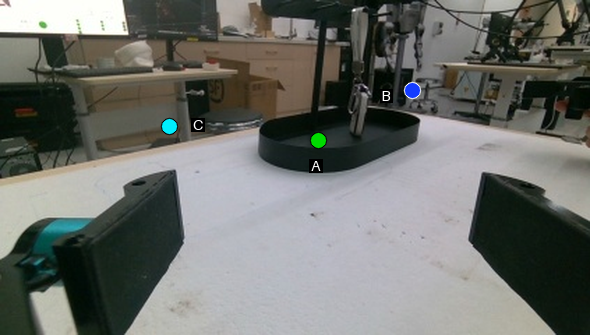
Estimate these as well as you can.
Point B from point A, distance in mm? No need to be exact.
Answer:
3998 millimetres.
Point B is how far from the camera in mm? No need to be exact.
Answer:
4023 millimetres.
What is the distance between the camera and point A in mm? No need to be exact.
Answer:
465 millimetres.
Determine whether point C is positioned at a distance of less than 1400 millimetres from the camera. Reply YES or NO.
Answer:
NO.
